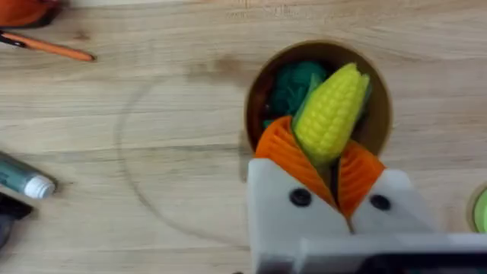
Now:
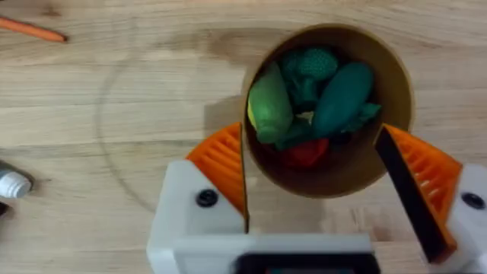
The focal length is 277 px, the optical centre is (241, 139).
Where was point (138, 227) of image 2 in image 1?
[150, 225]
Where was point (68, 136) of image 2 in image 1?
[89, 143]
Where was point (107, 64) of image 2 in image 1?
[126, 80]
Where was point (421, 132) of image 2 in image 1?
[406, 136]
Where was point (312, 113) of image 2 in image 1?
moved
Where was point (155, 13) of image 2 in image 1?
[169, 36]
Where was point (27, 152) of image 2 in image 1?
[52, 157]
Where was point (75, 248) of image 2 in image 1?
[92, 246]
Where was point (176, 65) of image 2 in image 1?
[187, 80]
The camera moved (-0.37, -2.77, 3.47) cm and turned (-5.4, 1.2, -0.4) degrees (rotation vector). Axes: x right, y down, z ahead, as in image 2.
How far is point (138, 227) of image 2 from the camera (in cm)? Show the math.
In image 1: (150, 225)
Lens distortion: small
With the camera's turn undone = (150, 225) rotated by (5.4, -1.2, 0.4) degrees = (145, 197)
Shift in y = 197 - 227 = -30 px
Pixels from centre = 197 - 139 = 58 px
Depth = (focal length * move down - pixels from centre * move ahead) / shift = (277 * (-2.77) - 58 * 3.47) / (-30) = (-767.29 - 201.26) / (-30) = -968.55 / (-30) = 32.3 cm
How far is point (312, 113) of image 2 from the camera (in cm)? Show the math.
In image 1: it moved, so can't triangulate
Depth: about 28.4 cm
